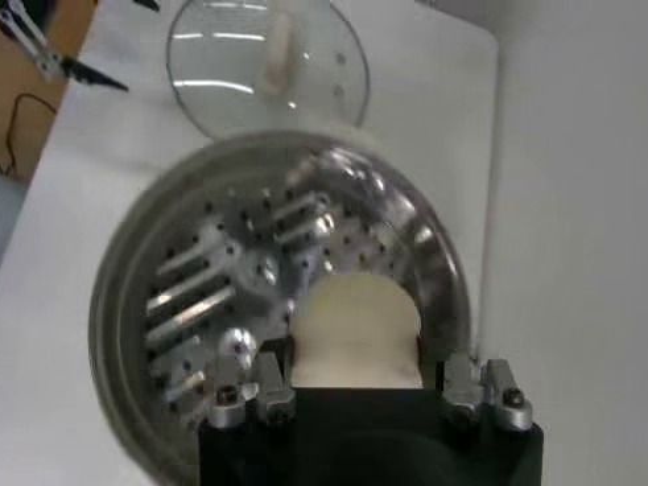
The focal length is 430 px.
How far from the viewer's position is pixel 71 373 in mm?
469

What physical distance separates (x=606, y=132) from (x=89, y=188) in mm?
596

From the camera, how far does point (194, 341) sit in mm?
370

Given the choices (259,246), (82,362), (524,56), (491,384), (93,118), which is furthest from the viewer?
(524,56)

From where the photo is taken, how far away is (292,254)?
1.324ft

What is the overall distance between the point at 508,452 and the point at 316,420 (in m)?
0.063

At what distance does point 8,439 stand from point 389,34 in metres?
0.707

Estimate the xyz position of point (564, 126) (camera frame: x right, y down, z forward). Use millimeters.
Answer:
(307, -149, 542)

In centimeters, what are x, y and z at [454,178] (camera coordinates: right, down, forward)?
(19.5, -9.5, 64.0)

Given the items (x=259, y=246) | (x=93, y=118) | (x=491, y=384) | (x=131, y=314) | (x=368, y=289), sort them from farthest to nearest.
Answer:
(x=93, y=118)
(x=259, y=246)
(x=131, y=314)
(x=368, y=289)
(x=491, y=384)

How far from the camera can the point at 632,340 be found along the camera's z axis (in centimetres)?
38.4

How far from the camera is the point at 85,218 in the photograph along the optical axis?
505 millimetres

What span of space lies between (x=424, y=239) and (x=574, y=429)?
0.254 meters

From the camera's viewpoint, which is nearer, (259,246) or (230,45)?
(259,246)

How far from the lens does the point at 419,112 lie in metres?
0.648

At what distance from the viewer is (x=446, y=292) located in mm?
366

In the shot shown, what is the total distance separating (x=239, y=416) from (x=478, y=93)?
0.676 meters

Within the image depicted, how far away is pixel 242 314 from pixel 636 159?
1.373 feet

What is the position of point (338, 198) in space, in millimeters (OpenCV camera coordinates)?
(14, -42, 415)

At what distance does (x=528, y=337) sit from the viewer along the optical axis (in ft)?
1.695

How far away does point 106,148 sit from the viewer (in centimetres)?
52.7

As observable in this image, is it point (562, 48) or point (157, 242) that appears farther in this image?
point (562, 48)
